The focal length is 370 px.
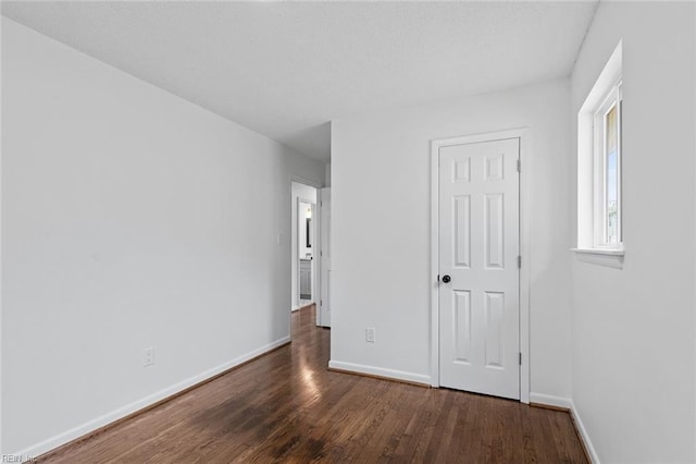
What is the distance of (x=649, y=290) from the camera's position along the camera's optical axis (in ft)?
4.07

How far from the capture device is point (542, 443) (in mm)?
2209

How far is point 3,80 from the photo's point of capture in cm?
197

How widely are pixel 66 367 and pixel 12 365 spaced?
11.2 inches

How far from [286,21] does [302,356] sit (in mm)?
3105

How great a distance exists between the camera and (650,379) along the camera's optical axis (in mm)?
1231

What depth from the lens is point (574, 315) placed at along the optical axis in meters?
2.51

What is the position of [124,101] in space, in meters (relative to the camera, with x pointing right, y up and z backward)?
(-1.57, 0.91, -2.61)

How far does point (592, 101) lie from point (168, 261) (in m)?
3.09

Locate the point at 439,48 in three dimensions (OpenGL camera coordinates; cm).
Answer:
(56, 112, -228)

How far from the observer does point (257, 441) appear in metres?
2.26

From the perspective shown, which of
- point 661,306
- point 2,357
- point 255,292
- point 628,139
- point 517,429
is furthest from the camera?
point 255,292

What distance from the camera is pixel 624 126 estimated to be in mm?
1511

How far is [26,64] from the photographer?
2062mm

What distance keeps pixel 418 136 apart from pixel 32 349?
9.83 feet

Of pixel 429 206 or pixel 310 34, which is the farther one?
pixel 429 206

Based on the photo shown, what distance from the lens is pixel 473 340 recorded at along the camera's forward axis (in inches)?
116

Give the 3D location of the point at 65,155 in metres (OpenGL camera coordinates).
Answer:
(-1.70, 0.46, -2.24)

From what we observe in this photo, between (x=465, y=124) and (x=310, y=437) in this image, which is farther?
(x=465, y=124)

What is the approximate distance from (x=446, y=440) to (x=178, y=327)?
2.18 metres

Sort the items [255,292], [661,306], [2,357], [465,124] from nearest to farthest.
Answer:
[661,306] < [2,357] < [465,124] < [255,292]

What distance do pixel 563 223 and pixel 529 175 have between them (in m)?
0.43

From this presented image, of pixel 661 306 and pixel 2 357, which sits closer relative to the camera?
pixel 661 306
